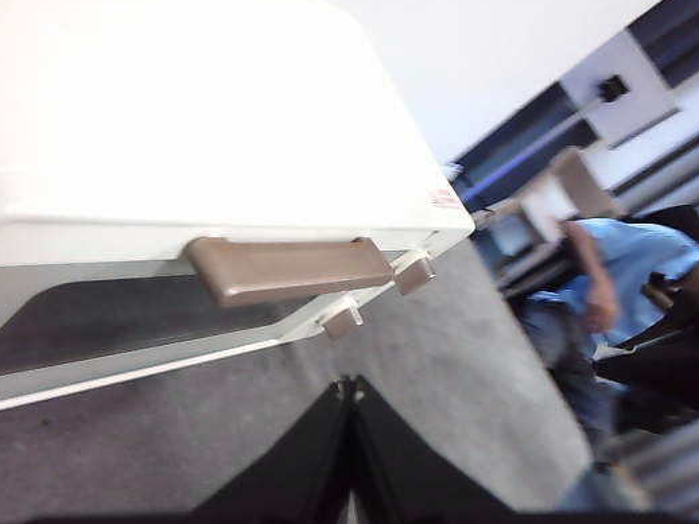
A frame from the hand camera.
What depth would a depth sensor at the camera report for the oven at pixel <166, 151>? 0.222m
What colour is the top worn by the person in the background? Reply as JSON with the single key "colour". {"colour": "blue"}
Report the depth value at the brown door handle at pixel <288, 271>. 0.259m
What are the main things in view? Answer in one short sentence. A white box-like appliance with a handle, a grey surface, dark gripper parts and a blurry seated person are in view.
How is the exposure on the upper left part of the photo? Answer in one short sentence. It is very bright and looks overexposed, with little detail visible.
